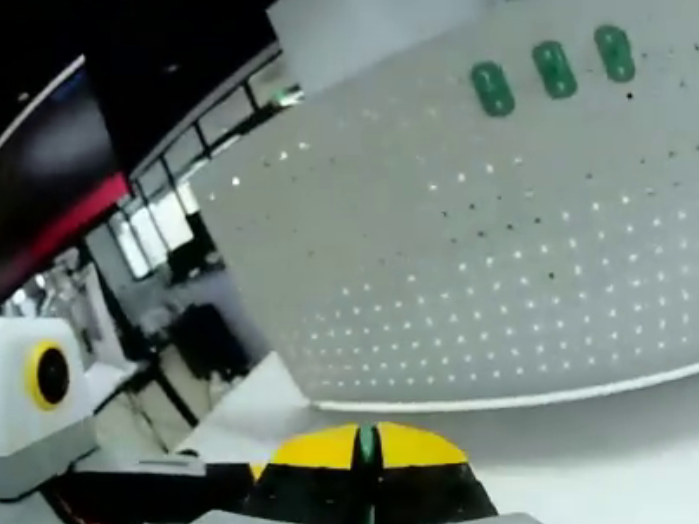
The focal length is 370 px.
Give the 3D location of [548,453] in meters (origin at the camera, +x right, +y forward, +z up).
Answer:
(0.186, 0.276, -0.184)

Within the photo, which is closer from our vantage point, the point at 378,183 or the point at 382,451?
the point at 382,451

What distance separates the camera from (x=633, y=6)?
15.4 cm

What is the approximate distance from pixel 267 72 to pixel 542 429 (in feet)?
13.15

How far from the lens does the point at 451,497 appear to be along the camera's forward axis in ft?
0.21

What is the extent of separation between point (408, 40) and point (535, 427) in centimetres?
273.9

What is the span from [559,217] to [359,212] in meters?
0.18

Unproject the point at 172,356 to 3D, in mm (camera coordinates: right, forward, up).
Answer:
(-1835, 3407, -980)

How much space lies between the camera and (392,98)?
278 mm

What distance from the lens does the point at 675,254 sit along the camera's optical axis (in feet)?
0.71

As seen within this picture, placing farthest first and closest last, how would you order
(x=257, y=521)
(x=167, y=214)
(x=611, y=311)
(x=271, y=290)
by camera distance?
(x=167, y=214)
(x=271, y=290)
(x=611, y=311)
(x=257, y=521)

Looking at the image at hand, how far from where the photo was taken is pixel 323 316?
1.395 feet

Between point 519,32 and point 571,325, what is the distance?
0.837ft

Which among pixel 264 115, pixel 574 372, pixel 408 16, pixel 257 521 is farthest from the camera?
pixel 264 115

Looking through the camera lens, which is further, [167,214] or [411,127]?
[167,214]

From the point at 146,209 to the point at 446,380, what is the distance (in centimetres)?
569.6

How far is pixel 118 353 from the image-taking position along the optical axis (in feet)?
2.31

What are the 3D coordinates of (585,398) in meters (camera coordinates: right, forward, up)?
(0.245, 0.309, -0.146)

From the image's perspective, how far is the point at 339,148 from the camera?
32.1cm

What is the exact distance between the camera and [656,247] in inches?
8.83

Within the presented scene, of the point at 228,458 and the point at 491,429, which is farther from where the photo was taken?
the point at 228,458

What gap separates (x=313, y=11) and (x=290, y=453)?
3.09 metres

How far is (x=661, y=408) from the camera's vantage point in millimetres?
236
